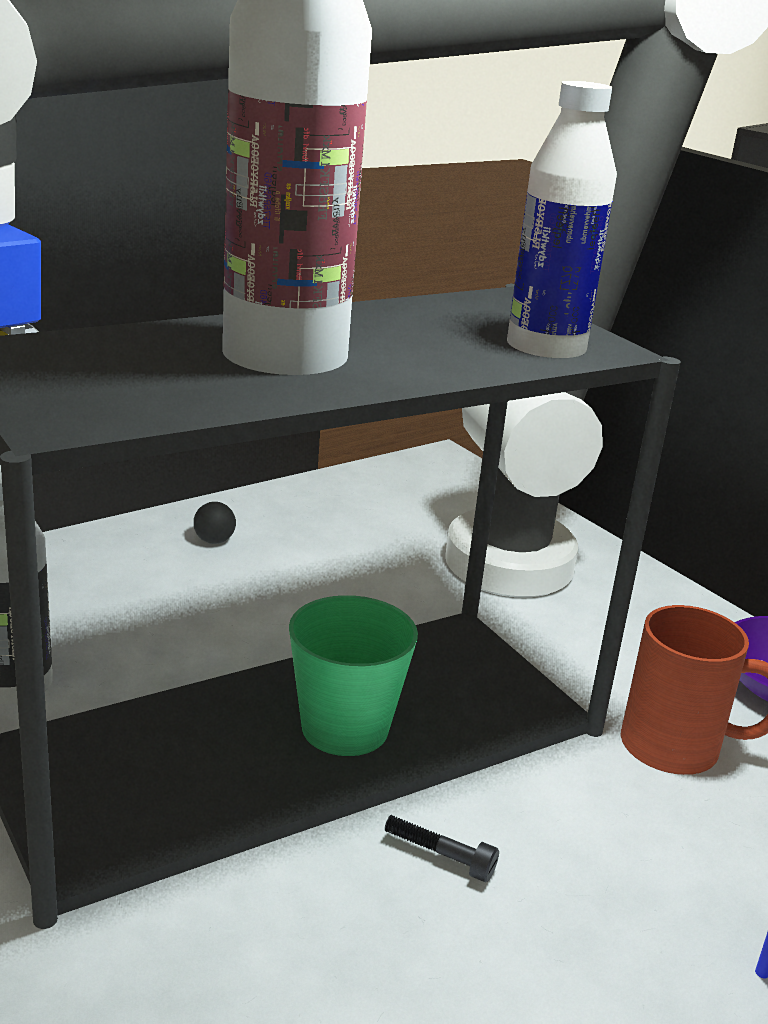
<question>Going by depth from the camera, is the bolt seen at (448, 847) the nearer one relative to the spot at (465, 595)? (Y/N)</question>
<answer>Y.</answer>
<question>The spot at (340, 673): less than 50 cm from camera? (Y/N)</question>
<answer>N.</answer>
<question>The bottle seen at (564, 228) to the spot at (57, 857), how far?</question>
<answer>Approximately 49.3 cm.</answer>
<question>Out of the cup seen at (349, 691) and the ball seen at (214, 522), which is closer in?</question>
<answer>The cup.</answer>
<question>From the viewpoint of this shot, is the bottle seen at (564, 228) under 30 cm away? (Y/N)</question>
<answer>N.</answer>
<question>What distance separates the cup seen at (349, 691) from the ball seen at (214, 522)?</question>
<answer>Approximately 33.9 cm.</answer>
